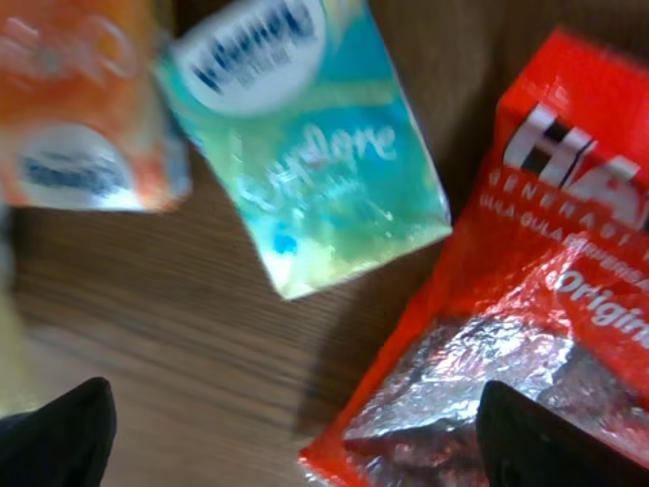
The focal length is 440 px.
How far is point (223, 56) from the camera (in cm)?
10.8
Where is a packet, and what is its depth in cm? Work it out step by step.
Position in the image: (277, 76)
Edges: (217, 173), (402, 93)
Apparent size = √((402 − 217)² + (173 − 93)²) = 202 px
Actual size ≈ 5.2 cm
Distance = focal length × actual size / apparent size = 440 × 5.2 / 202 = 11.3 cm
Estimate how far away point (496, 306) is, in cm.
11.7
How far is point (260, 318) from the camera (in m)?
0.161
